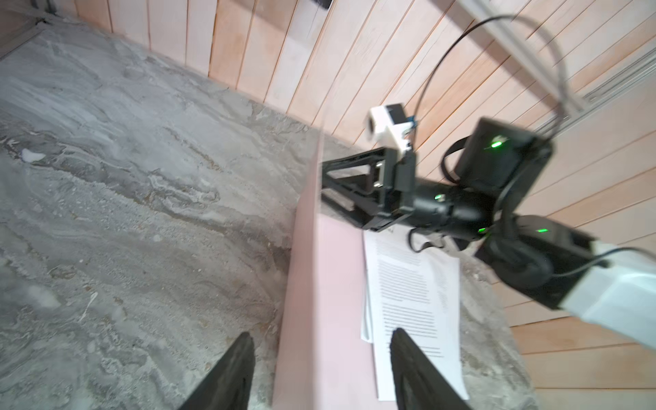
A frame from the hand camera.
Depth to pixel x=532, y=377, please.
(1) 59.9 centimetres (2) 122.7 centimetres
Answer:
1
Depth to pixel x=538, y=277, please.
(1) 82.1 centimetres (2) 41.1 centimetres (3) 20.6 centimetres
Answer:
3
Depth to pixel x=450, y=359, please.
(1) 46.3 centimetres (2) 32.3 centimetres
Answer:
1
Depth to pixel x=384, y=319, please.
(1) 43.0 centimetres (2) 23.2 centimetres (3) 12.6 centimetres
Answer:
1
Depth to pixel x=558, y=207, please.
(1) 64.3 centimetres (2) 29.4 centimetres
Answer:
1
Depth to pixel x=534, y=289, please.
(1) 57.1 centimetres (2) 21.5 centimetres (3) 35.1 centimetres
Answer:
2
